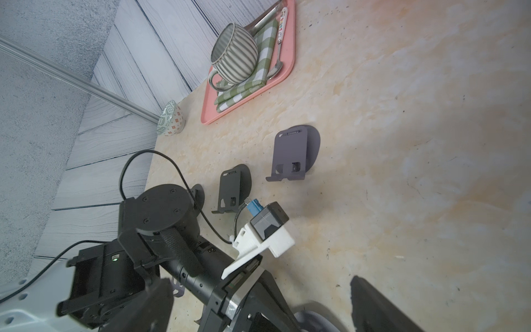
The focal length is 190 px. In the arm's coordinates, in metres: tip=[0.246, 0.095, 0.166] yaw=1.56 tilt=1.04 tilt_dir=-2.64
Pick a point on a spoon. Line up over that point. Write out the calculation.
Spoon: pixel (275, 69)
Going straight down, the gripper lands at: (353, 270)
Error right in the picture ~ -0.085 m
Error up in the picture ~ 0.333 m
Picture right, in the arm's axes = (cos(yaw), sin(yaw)) = (cos(1.56), sin(1.56)) = (0.011, 1.000)
Picture up, in the arm's axes = (-sin(yaw), cos(yaw)) = (-1.000, 0.011)
Move = error right * picture right + error up * picture up = -0.085 * (0.011, 1.000) + 0.333 * (-1.000, 0.011) = (-0.334, -0.081) m
Goal = tip + move = (0.246, 0.095) + (-0.334, -0.081) = (-0.088, 0.014) m
Length of the move = sqrt((-0.334)**2 + (-0.081)**2) = 0.344 m
Lined up before moving (within 0.02 m)? 0.344 >= 0.02, so no
